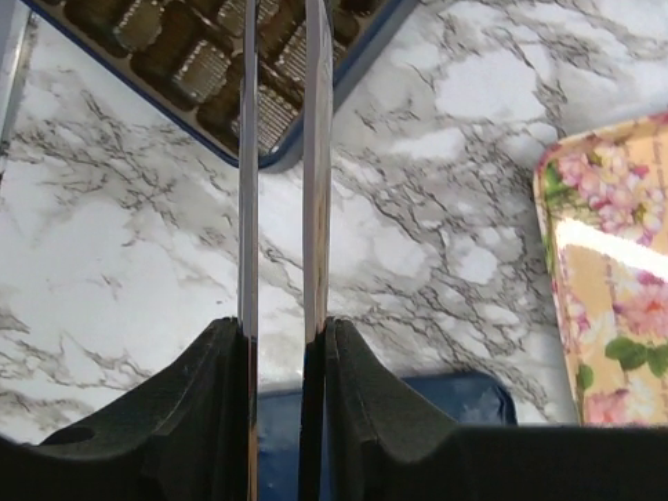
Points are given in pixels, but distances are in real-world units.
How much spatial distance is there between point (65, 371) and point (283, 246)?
166 millimetres

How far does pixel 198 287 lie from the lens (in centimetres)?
32.7

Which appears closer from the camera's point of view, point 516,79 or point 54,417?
point 516,79

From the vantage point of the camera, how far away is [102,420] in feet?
0.256

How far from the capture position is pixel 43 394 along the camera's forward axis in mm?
341

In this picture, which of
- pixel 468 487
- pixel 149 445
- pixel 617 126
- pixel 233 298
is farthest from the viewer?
pixel 233 298

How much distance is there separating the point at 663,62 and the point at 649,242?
96 mm

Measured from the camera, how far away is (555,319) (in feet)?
1.032

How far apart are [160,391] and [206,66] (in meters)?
0.256

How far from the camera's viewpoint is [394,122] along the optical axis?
12.20 inches

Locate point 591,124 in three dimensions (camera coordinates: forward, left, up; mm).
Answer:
(303, -141, 69)

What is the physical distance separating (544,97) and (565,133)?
0.023m

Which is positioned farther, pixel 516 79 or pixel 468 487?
pixel 516 79

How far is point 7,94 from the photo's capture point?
1.067 feet

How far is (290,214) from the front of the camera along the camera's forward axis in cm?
31.8

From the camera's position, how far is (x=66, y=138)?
0.323m

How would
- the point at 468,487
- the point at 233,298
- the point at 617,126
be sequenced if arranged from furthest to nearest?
1. the point at 233,298
2. the point at 617,126
3. the point at 468,487

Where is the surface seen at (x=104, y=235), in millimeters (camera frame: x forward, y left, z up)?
(328, 142, 9)

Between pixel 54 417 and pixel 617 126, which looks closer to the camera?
pixel 617 126

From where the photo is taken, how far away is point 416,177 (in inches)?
12.29

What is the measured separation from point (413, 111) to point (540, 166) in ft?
0.245

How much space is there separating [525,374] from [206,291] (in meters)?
0.196

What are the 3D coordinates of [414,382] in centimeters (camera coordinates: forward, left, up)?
(32.1, -4.8, -7.9)
